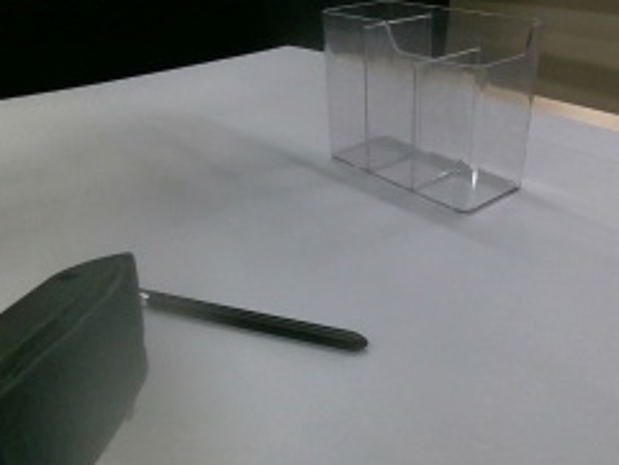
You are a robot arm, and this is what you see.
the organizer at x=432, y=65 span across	5.2 inches
